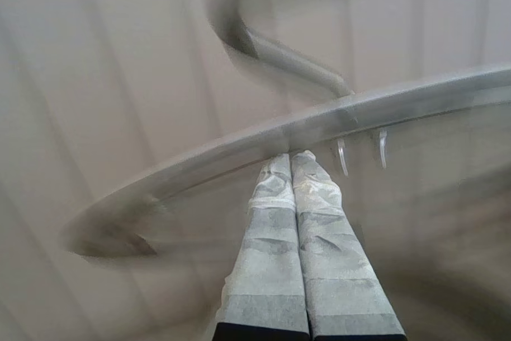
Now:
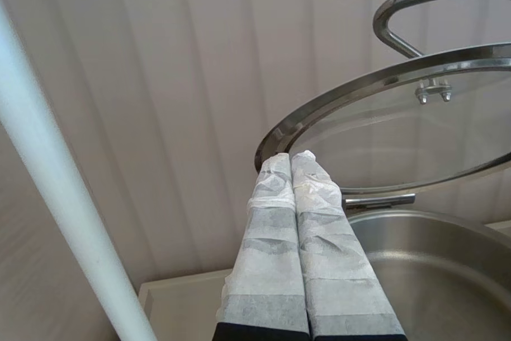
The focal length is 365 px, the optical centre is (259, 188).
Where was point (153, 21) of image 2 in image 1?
out of view
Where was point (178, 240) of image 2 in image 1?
[65, 323]
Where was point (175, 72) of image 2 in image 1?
[2, 105]
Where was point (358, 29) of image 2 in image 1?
[257, 25]
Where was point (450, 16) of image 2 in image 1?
out of view
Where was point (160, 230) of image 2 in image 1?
[37, 315]
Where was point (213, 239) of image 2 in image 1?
[114, 315]
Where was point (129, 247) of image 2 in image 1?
out of view
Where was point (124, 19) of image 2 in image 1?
out of view
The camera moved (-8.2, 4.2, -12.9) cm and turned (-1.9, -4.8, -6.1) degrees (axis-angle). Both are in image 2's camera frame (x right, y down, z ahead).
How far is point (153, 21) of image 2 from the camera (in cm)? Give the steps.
Match in image 1: out of view, so can't triangulate
Estimated depth ≈ 42.6 cm
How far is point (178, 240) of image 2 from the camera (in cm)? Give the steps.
Match in image 1: (65, 323)
Lens distortion: small
Corrected for the turn = (65, 323) rotated by (1.9, 4.8, 6.1) degrees = (93, 286)
Disparity in x = 93 − 178 = -85 px
Pixels from centre = 93 − 259 = -166 px
Depth = (focal length × move right − pixels from centre × move ahead) ÷ disparity = (365 × (-8.2) − (-166) × (-12.9)) ÷ (-85) = (-2993 − 2141.4) ÷ (-85) = -5134.4 ÷ (-85) = 60.4 cm
